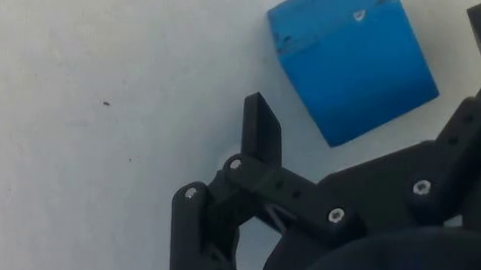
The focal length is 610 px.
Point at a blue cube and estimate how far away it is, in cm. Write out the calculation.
Location: (353, 62)
Edge pixels: (292, 81), (408, 23)
Span in the image = √((408 - 292)² + (81 - 23)²) = 130 px
Real span ≈ 4.8 cm
Distance = focal length · real span / span in the image = 610 · 4.8 / 130 = 22.5 cm
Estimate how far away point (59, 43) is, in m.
0.267
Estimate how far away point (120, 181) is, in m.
0.312
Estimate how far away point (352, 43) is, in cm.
23.0
